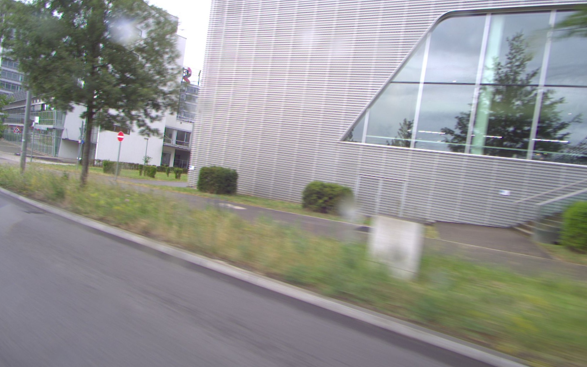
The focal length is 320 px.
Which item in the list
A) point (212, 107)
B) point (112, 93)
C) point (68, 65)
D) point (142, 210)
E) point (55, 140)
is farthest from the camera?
point (55, 140)

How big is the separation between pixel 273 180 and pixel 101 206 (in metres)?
11.6

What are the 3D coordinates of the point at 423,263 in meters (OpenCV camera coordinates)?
(2.51, 1.49, 6.18)

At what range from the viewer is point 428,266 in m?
6.11

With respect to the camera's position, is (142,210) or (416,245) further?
(142,210)

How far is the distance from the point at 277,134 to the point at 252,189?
3580 millimetres

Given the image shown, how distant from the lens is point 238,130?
2037 cm

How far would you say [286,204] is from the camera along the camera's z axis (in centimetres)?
1707

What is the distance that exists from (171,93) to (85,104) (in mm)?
2510

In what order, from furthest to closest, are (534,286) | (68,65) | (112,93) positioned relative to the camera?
1. (112,93)
2. (68,65)
3. (534,286)

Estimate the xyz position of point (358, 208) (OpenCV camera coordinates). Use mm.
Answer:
(3487, 1299, 17093)

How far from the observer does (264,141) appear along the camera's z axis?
770 inches

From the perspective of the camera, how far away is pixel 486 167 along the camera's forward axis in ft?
48.9

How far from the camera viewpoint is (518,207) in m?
14.2

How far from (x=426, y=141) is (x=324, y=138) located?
5.27 meters

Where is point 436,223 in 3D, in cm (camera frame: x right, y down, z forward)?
(656, 175, 1468)

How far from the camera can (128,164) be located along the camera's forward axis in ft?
130

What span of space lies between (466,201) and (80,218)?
1525cm

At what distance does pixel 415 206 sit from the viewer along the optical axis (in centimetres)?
1605

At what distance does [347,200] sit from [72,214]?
9775 mm

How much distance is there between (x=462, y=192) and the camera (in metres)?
15.2

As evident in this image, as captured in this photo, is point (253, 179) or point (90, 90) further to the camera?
point (253, 179)

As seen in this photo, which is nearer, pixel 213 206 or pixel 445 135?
pixel 213 206
